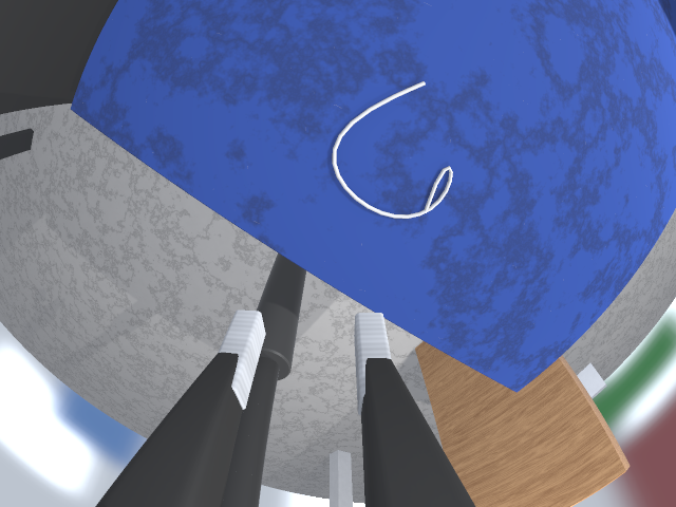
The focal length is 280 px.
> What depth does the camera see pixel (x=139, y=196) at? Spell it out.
one hundred twenty-four centimetres
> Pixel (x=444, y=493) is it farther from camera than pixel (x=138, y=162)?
no
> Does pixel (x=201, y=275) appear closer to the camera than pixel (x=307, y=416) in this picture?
yes
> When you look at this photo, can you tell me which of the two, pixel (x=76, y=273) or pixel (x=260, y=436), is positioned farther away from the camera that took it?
pixel (x=76, y=273)
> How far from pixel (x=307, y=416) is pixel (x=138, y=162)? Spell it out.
two hundred twenty-five centimetres
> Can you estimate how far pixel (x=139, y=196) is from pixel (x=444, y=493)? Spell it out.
one hundred sixty-seven centimetres
